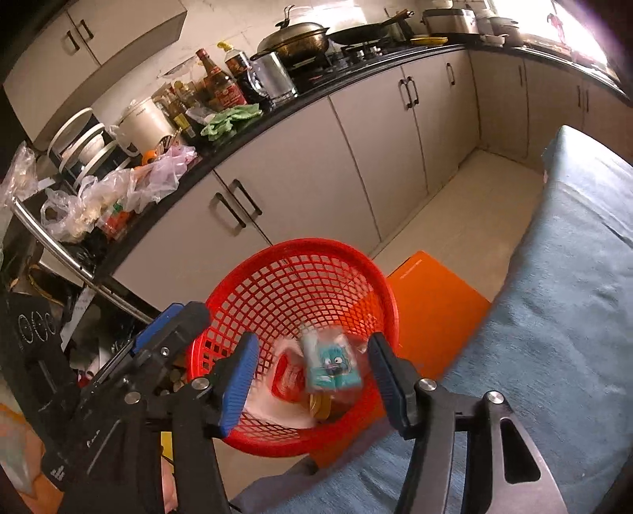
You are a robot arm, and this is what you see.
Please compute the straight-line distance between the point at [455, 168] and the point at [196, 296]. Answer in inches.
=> My estimate is 57.5 inches.
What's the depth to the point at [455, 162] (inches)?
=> The depth is 43.9 inches.
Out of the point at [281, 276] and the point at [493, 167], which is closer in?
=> It looks like the point at [281, 276] is nearer.
